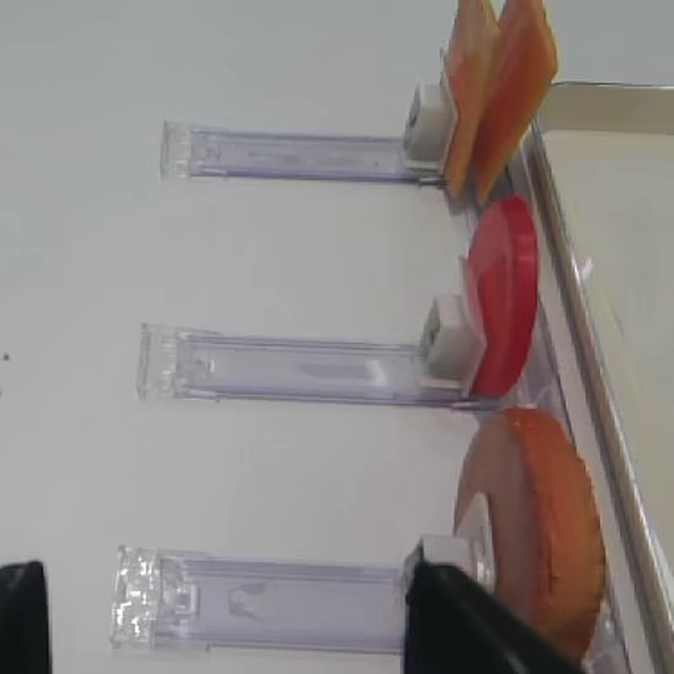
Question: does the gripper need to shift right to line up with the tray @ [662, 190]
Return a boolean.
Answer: True

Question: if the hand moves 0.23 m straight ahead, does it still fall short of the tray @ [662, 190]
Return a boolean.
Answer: True

